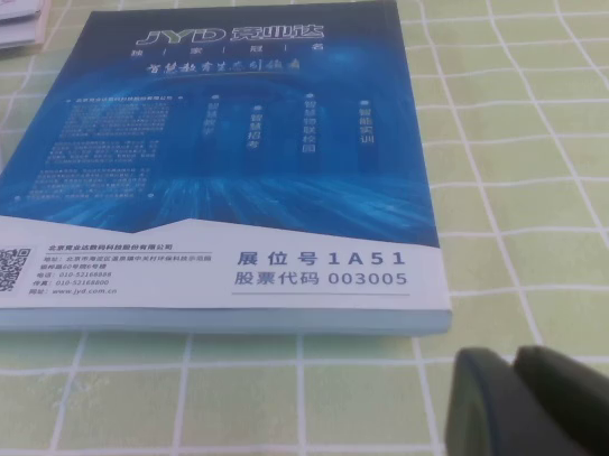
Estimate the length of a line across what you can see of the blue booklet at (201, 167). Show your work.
True size ≈ 21.0 cm
Opposite edges: (7, 167), (424, 167)
Size in the image = 424 − 7 = 417 px
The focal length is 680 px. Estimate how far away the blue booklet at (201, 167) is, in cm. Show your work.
Depth = focal length × true size ÷ size in the image = 680 × 21.0 ÷ 417 = 34.2 cm
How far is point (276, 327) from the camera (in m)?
0.27
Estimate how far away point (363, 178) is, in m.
0.32
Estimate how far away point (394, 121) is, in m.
0.36
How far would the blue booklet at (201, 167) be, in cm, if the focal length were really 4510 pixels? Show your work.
Depth = focal length × true size ÷ size in the image = 4510 × 21.0 ÷ 417 = 227.1 cm
